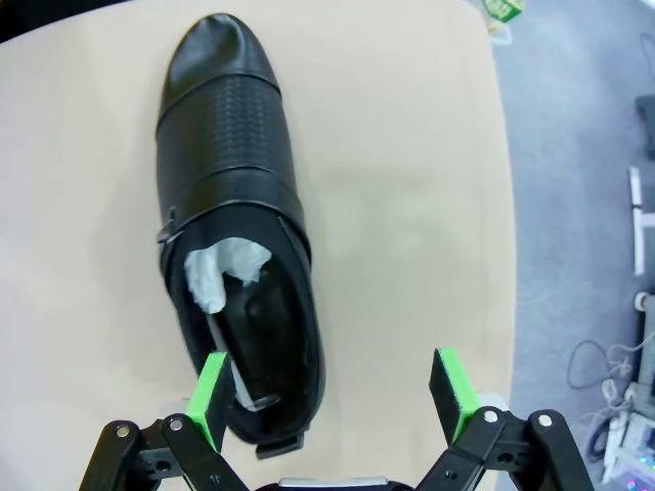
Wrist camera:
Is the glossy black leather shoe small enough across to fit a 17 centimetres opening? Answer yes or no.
Yes.
